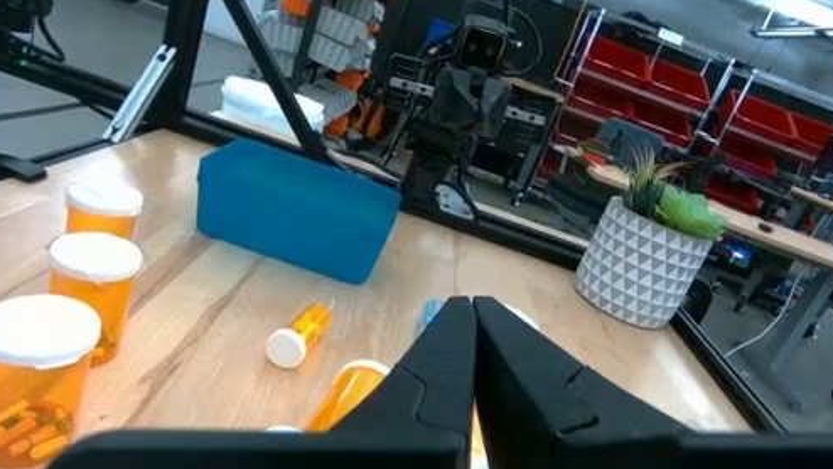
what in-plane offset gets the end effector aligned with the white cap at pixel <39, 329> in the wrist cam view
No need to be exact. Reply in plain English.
171 mm left and 68 mm down, roughly.

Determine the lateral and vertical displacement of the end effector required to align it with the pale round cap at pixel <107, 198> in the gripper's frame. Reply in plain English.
You'd move 215 mm left and 54 mm down.

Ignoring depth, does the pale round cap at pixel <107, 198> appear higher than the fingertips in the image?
Yes.

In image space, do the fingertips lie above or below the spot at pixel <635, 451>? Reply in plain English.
In the photo, the fingertips are above the spot at pixel <635, 451>.

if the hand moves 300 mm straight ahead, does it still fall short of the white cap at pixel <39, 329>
no

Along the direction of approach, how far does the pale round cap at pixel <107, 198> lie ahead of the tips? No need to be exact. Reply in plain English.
247 mm.

